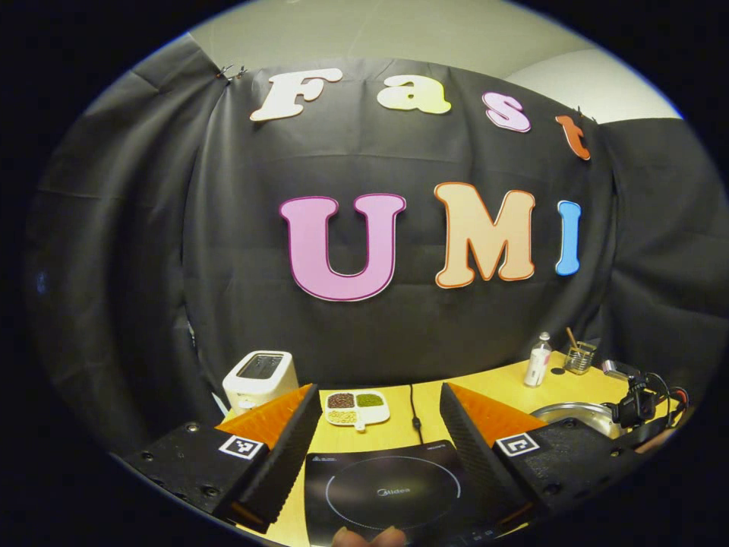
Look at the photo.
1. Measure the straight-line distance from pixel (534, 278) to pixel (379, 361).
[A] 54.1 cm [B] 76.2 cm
[A]
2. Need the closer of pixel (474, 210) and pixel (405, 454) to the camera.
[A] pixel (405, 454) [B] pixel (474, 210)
[A]
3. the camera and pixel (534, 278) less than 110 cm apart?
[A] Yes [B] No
[A]
